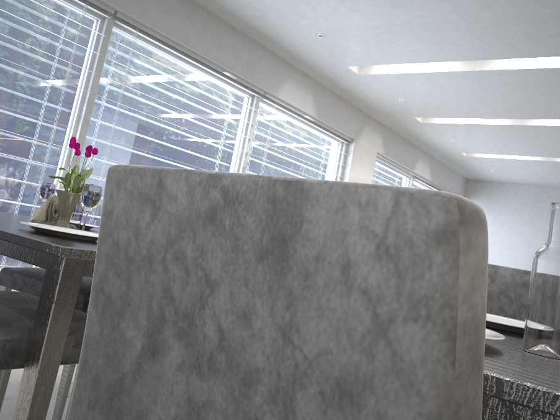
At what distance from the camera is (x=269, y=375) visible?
39 cm

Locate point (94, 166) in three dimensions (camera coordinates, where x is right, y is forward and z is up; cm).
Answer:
(-136, 402, 32)

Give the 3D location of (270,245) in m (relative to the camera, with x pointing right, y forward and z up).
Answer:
(-0.01, 0.39, -0.02)

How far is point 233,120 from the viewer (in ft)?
16.9

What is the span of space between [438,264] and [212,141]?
15.6ft

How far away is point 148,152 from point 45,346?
3.48 meters

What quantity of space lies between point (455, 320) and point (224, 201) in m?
0.20

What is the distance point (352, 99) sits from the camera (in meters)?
6.33

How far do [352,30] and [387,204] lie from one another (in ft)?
14.1

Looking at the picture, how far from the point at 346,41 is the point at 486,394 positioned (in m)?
4.41

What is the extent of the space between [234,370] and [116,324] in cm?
16

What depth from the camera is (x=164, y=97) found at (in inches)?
175

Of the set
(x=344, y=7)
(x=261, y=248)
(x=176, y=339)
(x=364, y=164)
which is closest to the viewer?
(x=261, y=248)

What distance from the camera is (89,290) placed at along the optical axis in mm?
1836

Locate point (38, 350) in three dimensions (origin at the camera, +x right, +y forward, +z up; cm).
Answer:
(-45, 106, -26)

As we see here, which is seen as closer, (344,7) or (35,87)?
(35,87)

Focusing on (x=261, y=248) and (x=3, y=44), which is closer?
(x=261, y=248)

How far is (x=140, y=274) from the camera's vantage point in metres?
0.49

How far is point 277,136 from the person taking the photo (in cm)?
570

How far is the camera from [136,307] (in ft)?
1.62

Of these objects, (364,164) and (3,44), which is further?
(364,164)

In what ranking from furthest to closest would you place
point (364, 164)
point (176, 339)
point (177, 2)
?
point (364, 164), point (177, 2), point (176, 339)

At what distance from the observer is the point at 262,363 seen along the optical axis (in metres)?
0.39
